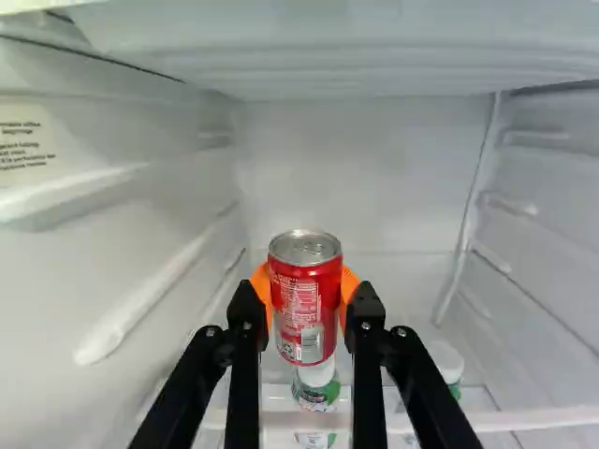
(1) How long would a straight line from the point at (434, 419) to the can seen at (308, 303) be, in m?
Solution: 0.093
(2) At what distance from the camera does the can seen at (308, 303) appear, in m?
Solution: 0.160
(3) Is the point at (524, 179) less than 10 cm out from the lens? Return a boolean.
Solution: false
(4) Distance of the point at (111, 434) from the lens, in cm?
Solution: 13.2
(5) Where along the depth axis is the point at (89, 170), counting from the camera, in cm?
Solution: 12.1
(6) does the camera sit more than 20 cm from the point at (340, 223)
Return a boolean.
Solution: true
